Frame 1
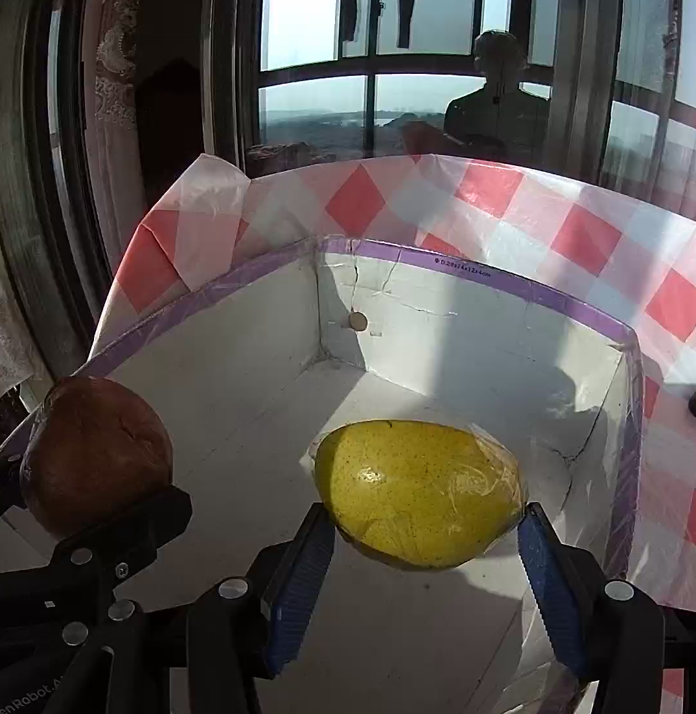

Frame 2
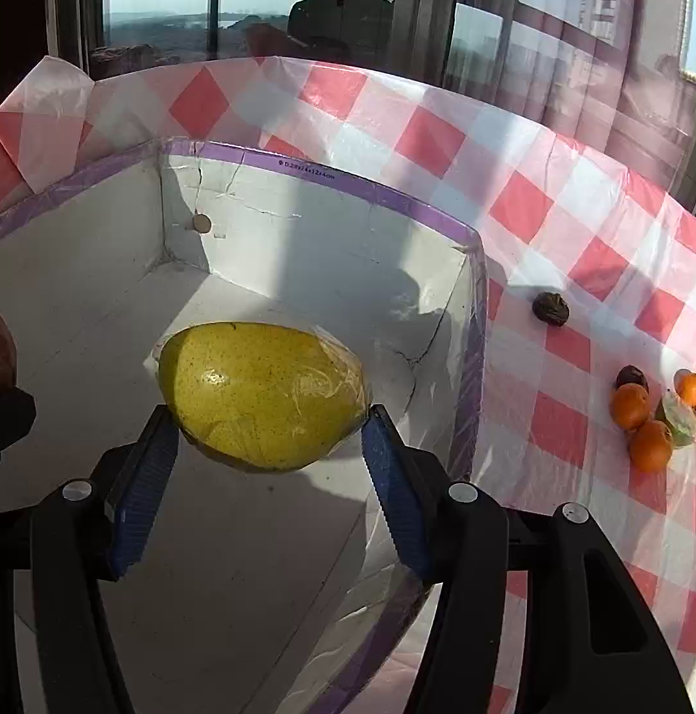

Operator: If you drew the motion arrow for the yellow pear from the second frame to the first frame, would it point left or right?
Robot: right
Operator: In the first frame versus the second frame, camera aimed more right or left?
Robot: left
